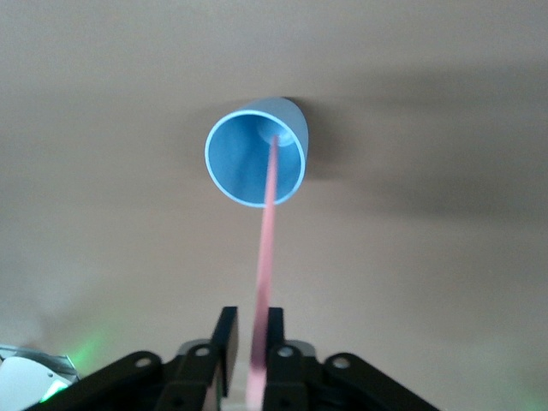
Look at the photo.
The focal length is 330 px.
- measured distance point 518,354 to point 89,91 (centimetres): 62.3
- point 29,215 depth from viewpoint (centimetres): 48.3
- viewer distance to point 89,91 (centimetres): 36.4
- sensor-to-point 192,166 distance (centimetres): 38.8
- point 518,354 distance to camera (centimetres): 43.5
